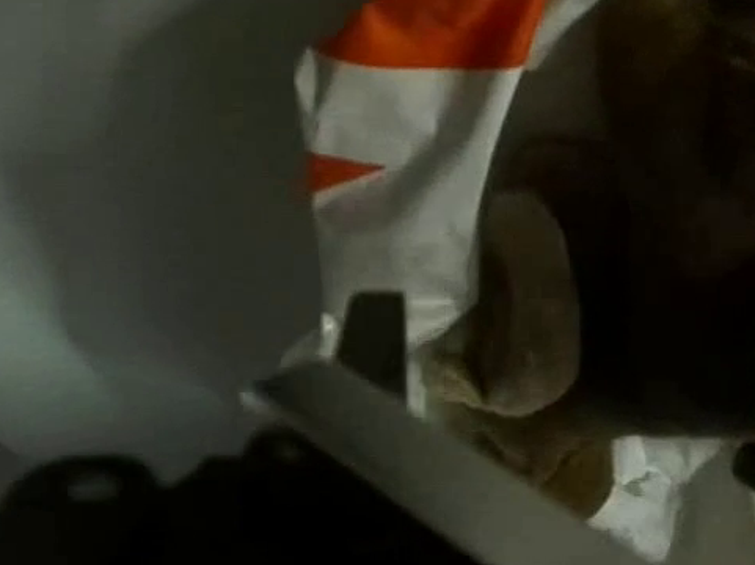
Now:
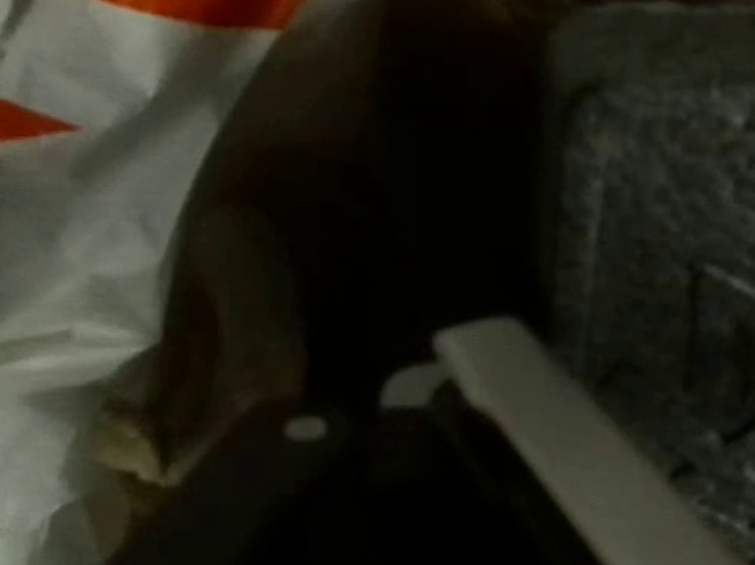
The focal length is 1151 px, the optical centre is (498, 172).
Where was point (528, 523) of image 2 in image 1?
on the gripper
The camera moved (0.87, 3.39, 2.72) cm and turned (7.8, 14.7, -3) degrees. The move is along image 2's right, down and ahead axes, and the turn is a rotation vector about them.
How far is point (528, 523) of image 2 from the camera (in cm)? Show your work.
In image 1: it moves with the camera, so can't triangulate
Depth by eye ≈ 9.8 cm
